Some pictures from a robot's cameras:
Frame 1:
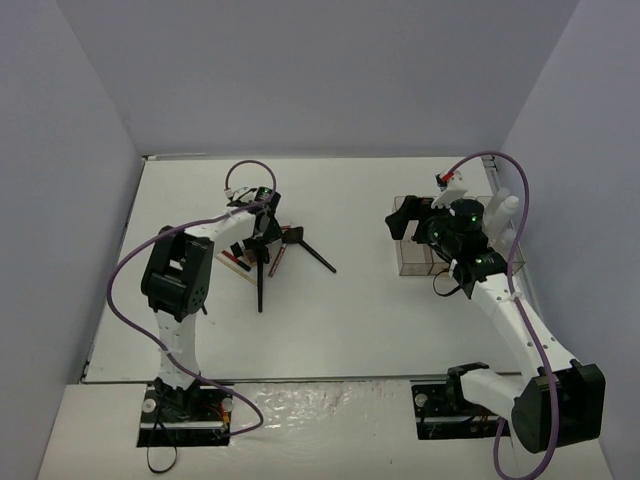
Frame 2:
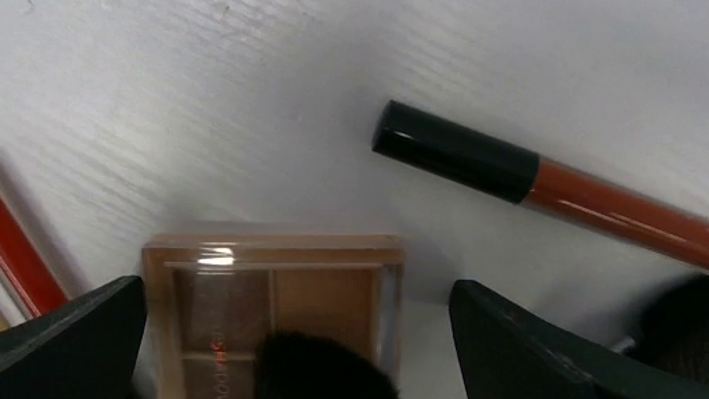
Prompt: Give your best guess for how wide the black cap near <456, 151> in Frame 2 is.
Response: Approx. 13 millimetres.

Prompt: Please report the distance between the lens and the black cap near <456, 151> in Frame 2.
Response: Approx. 127 millimetres.

